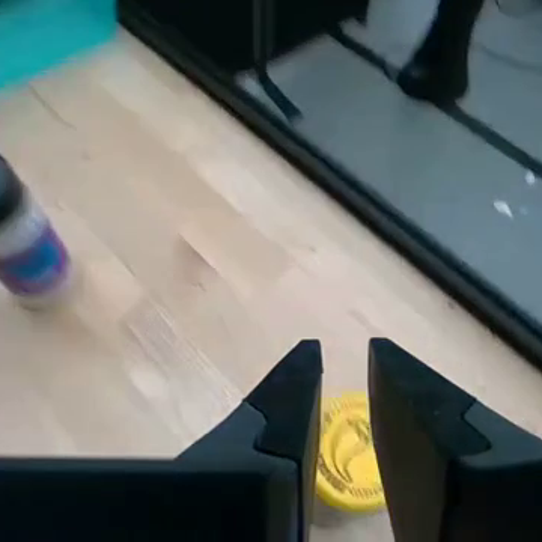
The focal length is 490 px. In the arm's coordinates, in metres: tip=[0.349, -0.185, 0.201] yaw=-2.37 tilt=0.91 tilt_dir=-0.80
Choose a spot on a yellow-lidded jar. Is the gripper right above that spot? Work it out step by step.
Yellow-lidded jar: pixel (347, 450)
Where the gripper would land: (313, 489)
Gap right in the image ≈ 0.011 m
Gap up in the image ≈ 0.001 m
Image right, in the arm's axes = (cos(yaw), sin(yaw)) = (cos(-2.37), sin(-2.37)) = (-0.717, -0.697)
Image up, in the arm's axes = (-sin(yaw), cos(yaw)) = (0.697, -0.717)
Move = gap right * image right + gap up * image up = 0.011 * (-0.717, -0.697) + 0.001 * (0.697, -0.717) = (-0.007, -0.008) m
Goal = tip + move = (0.349, -0.185) + (-0.007, -0.008) = (0.342, -0.193) m
Length of the move = sqrt((-0.007)^2 + (-0.008)^2) = 0.011 m
Lined up (within 0.02 m)? 0.011 < 0.02, so yes
